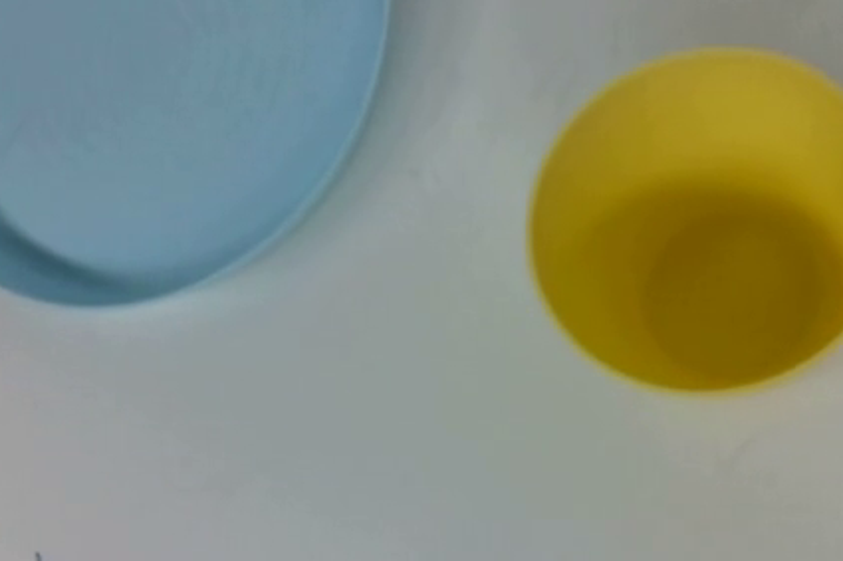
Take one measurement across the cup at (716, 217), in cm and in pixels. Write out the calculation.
Physical size ≈ 8.7 cm
Edge pixels: (584, 350), (842, 92)
Size in pixels = sqrt((842 - 584)^2 + (350 - 92)^2) = 365 px
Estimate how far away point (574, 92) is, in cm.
37.4
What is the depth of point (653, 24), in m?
0.371
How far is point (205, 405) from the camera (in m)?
0.396
